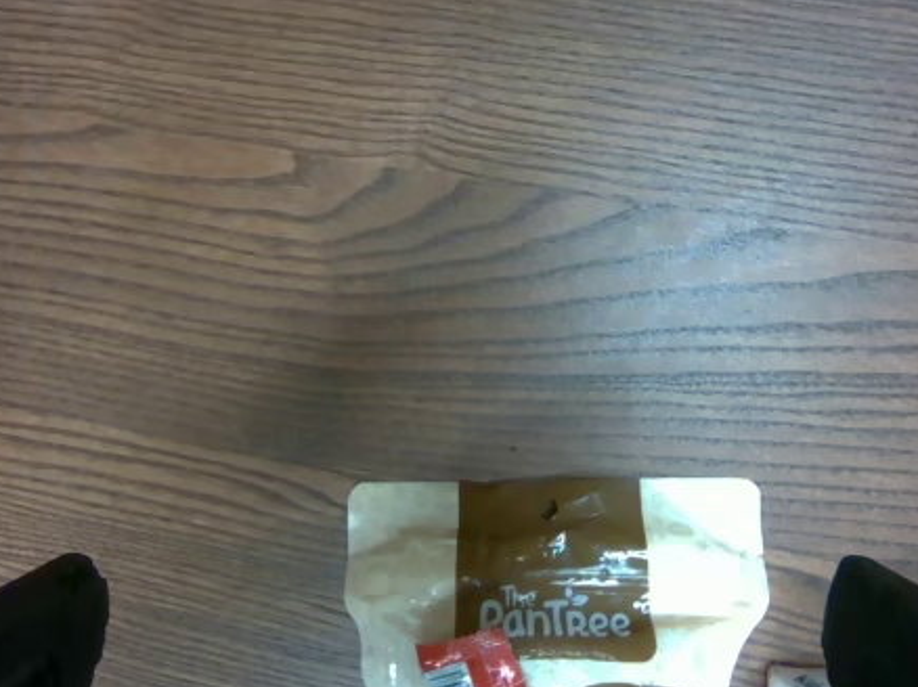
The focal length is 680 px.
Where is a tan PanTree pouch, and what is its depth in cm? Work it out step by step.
Location: (596, 564)
Opposite edges: (346, 603), (766, 603)
Span in pixels = 766 − 346 = 420 px
Real span ≈ 15.5 cm
Depth = focal length × real span ÷ span in pixels = 680 × 15.5 ÷ 420 = 25.1 cm
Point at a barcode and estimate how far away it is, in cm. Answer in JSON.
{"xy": [447, 679], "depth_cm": 23.9}
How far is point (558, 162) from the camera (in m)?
0.256
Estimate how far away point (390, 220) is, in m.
0.264
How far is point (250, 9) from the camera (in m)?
0.265
